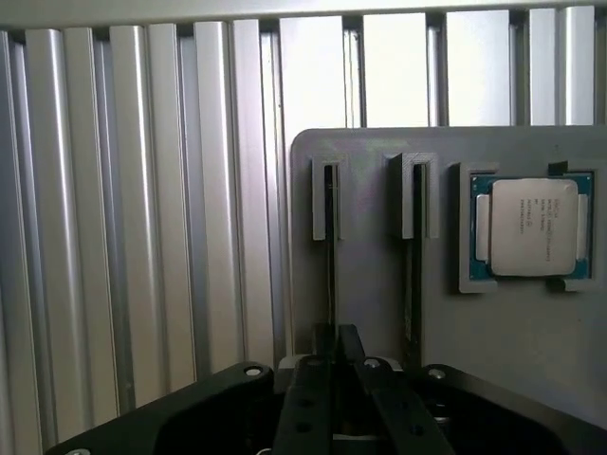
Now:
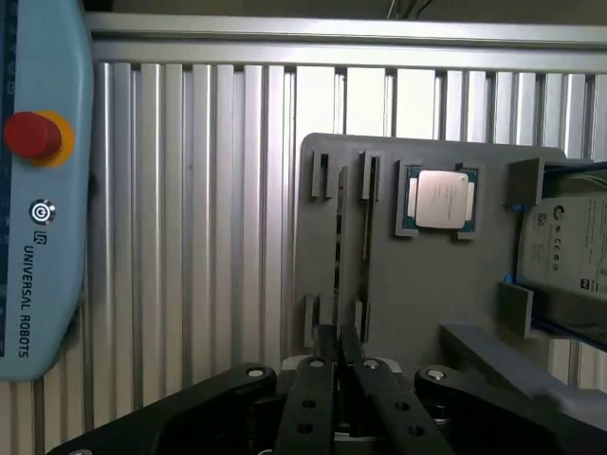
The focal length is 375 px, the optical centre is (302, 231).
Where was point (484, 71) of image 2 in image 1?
[591, 6]
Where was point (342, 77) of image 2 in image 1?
[356, 31]
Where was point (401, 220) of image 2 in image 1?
[467, 267]
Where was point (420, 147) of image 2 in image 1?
[492, 140]
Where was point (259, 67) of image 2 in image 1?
[217, 24]
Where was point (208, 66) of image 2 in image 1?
[134, 28]
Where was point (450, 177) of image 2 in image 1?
[547, 189]
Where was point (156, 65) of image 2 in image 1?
[51, 30]
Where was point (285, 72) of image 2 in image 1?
[262, 30]
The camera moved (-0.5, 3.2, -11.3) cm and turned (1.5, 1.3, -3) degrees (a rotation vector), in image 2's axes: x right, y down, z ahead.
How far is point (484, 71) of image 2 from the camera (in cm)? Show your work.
In image 1: (591, 6)
Lens distortion: small
With the camera's turn undone = (591, 6) rotated by (-1.5, -1.3, 3) degrees = (584, 37)
Parallax in x = 584 - 484 = 100 px
Pixels from centre = 584 - 302 = 282 px
Depth = (focal length * move right - pixels from centre * move ahead) / parallax = (375 * (-0.5) - 282 * (-11.3)) / 100 = (-187.5 - (-3186.6)) / 100 = 2999.1 / 100 = 30.0 cm
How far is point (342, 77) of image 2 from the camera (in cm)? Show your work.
In image 1: (356, 31)
Lens distortion: small
With the camera's turn undone = (356, 31) rotated by (-1.5, -1.3, 3) degrees = (357, 47)
Parallax in y = 47 - 77 = -30 px
Pixels from centre = 47 - 231 = -184 px
Depth = (focal length * move down - pixels from centre * move ahead) / parallax = (375 * 3.2 - (-184) * (-11.3)) / (-30) = (1200 - 2079.2) / (-30) = -879.2 / (-30) = 29.3 cm
